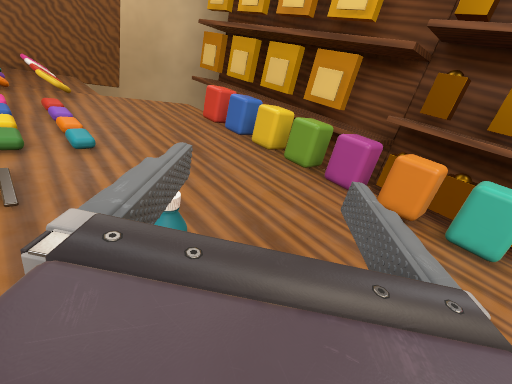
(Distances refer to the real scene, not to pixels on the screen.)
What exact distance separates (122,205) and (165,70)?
10.460 ft

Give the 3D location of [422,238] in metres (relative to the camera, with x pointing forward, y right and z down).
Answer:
(0.738, 0.463, 0.129)

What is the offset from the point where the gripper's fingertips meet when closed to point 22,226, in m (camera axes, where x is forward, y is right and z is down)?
(0.249, -0.391, 0.065)

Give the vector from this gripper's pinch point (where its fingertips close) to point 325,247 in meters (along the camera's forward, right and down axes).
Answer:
(0.399, 0.143, 0.131)

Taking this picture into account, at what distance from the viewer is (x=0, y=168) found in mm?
557

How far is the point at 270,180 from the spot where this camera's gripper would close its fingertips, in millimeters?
687

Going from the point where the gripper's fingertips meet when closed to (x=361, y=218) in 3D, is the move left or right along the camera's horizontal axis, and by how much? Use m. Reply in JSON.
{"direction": "right", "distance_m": 0.053}

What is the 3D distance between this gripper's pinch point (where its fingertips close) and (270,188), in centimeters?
62.6

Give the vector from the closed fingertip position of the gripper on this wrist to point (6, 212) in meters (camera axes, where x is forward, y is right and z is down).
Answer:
(0.270, -0.437, 0.044)

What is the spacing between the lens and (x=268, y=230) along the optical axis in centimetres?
59.4

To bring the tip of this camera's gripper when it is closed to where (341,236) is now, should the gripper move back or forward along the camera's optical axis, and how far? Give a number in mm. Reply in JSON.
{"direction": "forward", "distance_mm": 459}

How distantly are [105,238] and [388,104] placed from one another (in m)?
1.966

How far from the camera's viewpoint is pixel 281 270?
7.0 cm

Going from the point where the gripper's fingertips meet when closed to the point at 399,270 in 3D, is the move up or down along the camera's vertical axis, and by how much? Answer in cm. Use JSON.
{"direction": "down", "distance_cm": 4.2}

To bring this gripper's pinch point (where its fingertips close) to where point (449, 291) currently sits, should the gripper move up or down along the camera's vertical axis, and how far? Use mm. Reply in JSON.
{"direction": "down", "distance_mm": 38}

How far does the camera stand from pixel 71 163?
66.5 cm

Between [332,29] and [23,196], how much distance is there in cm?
208.7

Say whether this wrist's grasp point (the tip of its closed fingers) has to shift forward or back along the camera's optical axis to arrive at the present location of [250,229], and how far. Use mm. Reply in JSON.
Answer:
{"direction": "forward", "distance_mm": 395}

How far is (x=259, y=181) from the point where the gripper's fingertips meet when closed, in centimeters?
65.6

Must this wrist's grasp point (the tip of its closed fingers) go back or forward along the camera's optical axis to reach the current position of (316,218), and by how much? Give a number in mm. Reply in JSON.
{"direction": "forward", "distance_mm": 515}
